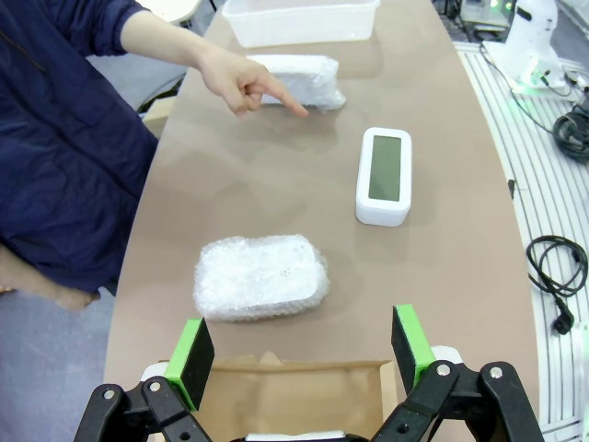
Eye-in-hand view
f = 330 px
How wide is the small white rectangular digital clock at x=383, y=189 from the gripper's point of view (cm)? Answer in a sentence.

The span of the small white rectangular digital clock at x=383, y=189 from edge to edge is 7.0 cm.

